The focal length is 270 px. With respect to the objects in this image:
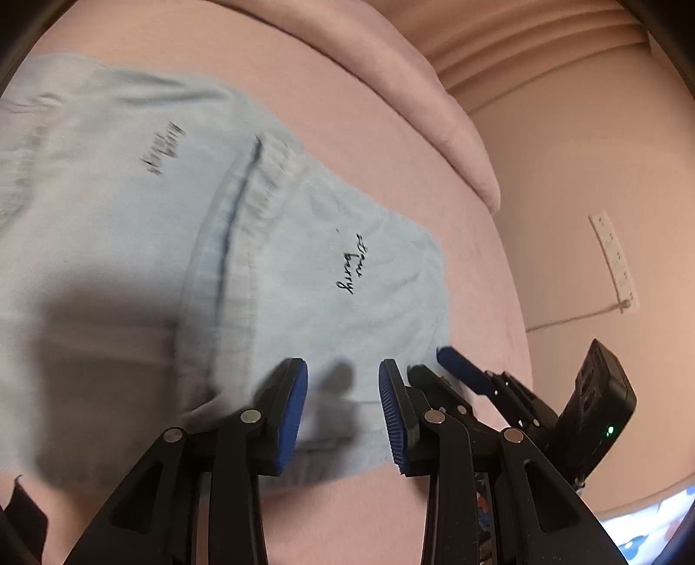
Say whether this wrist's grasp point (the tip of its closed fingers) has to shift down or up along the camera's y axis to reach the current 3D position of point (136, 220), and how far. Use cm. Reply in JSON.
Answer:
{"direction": "up", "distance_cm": 6.8}

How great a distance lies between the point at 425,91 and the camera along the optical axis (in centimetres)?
38.0

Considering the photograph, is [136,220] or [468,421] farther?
[468,421]

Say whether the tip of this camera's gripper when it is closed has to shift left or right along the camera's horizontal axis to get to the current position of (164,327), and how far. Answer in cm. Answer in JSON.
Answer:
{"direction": "left", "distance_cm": 7.0}

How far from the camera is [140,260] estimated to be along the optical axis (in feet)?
0.28

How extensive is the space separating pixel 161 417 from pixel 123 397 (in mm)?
17

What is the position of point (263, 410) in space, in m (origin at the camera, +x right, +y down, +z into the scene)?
(-0.025, 0.036, 0.079)

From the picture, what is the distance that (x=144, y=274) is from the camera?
8.7 cm

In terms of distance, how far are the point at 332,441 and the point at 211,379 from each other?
0.07m

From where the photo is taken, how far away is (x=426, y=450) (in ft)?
0.23

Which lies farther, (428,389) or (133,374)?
(428,389)

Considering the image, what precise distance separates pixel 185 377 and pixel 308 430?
65 millimetres

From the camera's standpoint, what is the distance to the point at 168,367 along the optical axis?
88 mm

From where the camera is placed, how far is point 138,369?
0.257 ft

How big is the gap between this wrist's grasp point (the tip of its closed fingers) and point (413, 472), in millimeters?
70

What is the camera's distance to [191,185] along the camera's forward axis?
10.9cm

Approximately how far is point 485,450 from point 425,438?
0.02m

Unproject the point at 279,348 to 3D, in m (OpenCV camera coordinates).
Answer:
(-0.028, 0.023, 0.121)

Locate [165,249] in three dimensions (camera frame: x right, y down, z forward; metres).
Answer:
(-0.074, -0.021, 0.096)

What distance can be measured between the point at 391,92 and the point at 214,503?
539 millimetres

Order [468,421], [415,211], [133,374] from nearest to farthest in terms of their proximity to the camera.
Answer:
[133,374] < [468,421] < [415,211]

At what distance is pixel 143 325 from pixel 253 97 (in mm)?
175

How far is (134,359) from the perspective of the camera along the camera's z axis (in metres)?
0.08

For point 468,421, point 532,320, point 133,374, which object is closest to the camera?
point 133,374

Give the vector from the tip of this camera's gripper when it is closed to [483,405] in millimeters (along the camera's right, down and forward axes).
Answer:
(172, 94, 143)

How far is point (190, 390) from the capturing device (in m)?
0.09
